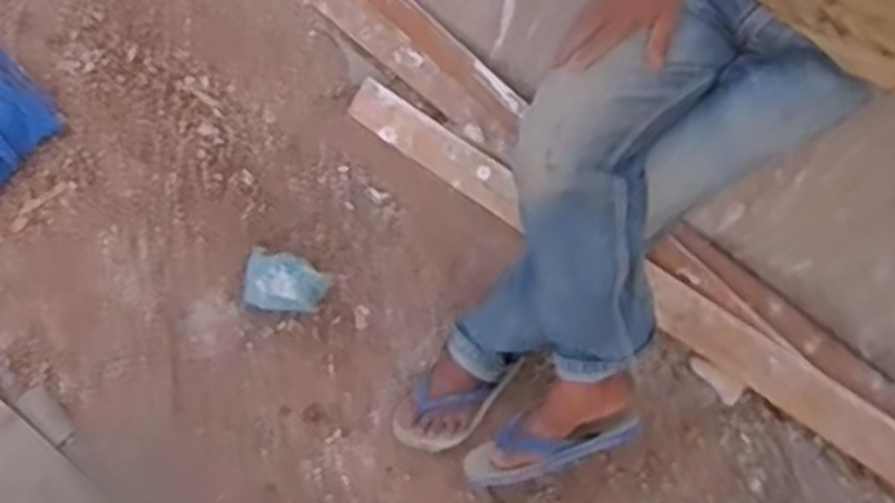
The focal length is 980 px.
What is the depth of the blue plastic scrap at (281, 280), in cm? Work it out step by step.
Edges: (242, 280), (331, 280)
Actual span ~ 14.9 cm
Span in the image = 331 - 242 = 89 px
Distance = focal length * actual span / span in the image = 980 * 14.9 / 89 = 164.1 cm
